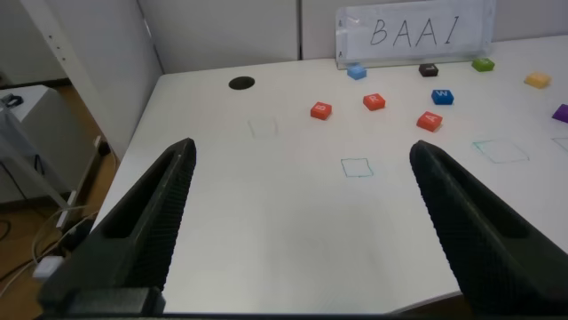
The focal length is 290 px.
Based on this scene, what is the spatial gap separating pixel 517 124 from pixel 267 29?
0.520 m

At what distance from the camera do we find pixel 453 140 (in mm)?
464

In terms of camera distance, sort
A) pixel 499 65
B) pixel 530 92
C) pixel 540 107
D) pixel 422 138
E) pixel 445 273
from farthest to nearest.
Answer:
1. pixel 499 65
2. pixel 530 92
3. pixel 540 107
4. pixel 422 138
5. pixel 445 273

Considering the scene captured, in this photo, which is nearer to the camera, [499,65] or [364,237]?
[364,237]

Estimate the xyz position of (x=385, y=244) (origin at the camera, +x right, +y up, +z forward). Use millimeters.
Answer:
(128, -102, 342)

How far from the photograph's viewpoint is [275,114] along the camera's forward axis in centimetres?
54.6

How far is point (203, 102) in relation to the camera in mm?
595

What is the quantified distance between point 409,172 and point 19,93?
4.978 feet

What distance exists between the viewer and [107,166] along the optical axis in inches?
60.41

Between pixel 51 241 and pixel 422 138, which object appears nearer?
pixel 422 138

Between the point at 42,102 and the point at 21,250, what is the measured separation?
0.636 metres

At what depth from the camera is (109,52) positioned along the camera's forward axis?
0.480 m

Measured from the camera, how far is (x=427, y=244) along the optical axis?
0.338 m

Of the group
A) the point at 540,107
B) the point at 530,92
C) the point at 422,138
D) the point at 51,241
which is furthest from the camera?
the point at 51,241

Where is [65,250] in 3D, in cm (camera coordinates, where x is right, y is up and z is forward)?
(-89.6, -38.2, 119.0)

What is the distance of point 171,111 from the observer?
1.899ft

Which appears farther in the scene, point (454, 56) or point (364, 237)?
point (454, 56)

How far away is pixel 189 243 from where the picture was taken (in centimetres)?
36.1

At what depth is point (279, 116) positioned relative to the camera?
54.3 centimetres

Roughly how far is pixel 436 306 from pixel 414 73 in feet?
1.597

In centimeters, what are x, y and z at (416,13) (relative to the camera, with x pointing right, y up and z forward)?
(30.2, 31.7, 62.1)

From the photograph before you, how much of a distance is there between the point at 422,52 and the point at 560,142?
1.031ft

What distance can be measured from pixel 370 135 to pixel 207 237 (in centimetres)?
30.8
